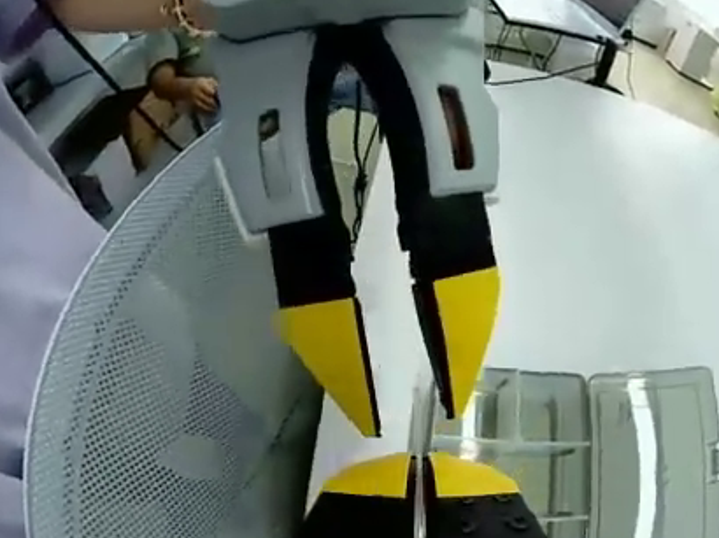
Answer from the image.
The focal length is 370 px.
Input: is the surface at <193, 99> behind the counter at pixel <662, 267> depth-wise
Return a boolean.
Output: true
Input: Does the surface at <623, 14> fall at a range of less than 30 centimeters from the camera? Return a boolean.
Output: false
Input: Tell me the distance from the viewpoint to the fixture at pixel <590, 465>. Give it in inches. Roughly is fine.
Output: approx. 8 inches
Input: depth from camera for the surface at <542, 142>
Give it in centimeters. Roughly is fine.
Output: approx. 46 centimeters
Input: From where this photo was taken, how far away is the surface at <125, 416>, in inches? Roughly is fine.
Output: approx. 7 inches
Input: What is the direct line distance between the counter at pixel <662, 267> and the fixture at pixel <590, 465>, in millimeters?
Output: approx. 285 millimeters
